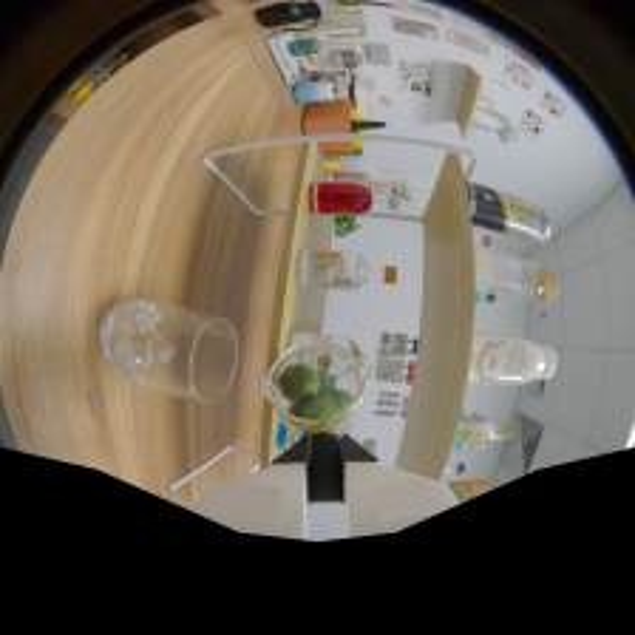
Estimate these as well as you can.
lens-to-spot at <245, 350> distance (mm)	480
depth at the wooden tabletop seen at <157, 185> (mm)	203
the spot at <145, 182> camera range (mm)	185
the red can camera distance (mm)	240
